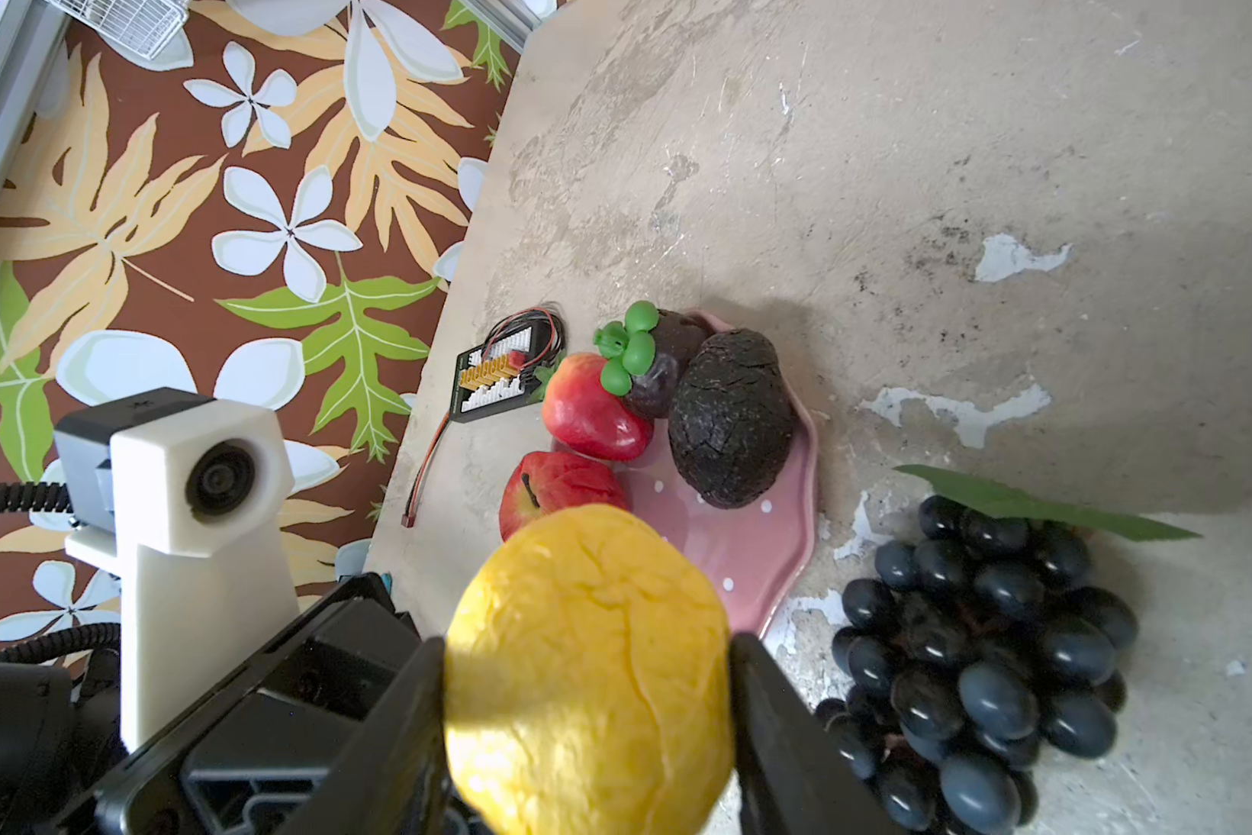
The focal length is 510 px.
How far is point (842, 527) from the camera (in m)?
0.242
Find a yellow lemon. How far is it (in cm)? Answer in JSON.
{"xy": [590, 744], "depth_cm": 7.7}
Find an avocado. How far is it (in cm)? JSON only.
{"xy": [732, 420], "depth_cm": 22.9}
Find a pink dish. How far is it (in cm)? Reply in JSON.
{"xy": [748, 546], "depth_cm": 26.4}
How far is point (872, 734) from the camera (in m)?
0.177
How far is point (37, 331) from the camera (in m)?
0.462
